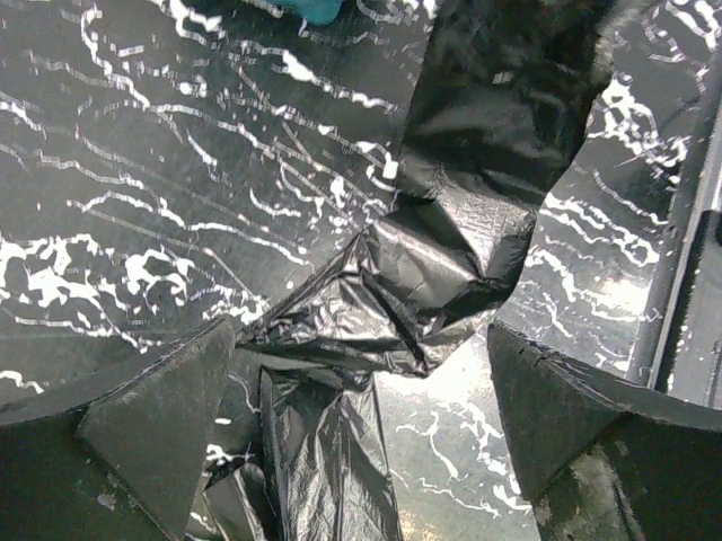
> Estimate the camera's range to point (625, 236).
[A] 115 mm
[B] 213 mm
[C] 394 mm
C
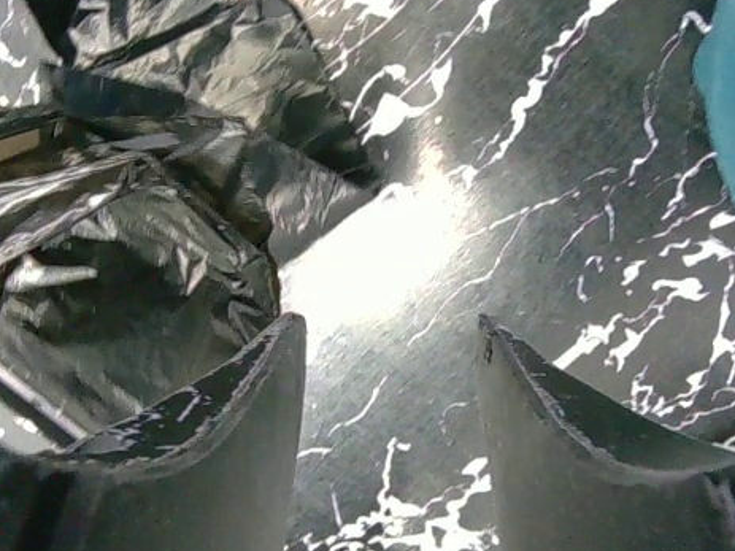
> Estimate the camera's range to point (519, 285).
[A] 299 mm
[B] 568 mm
A
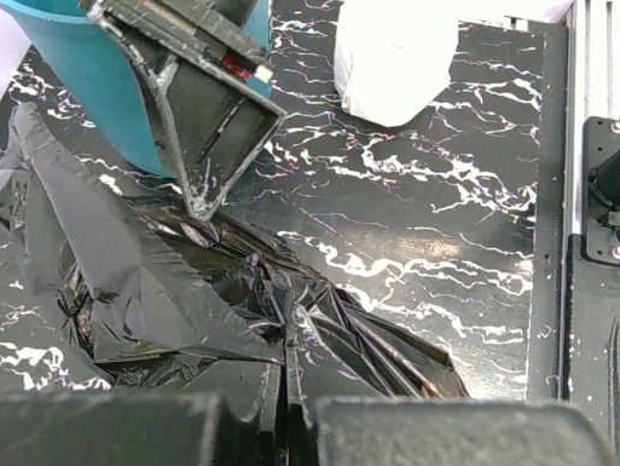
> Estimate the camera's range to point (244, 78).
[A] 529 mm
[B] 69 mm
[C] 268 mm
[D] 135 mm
C
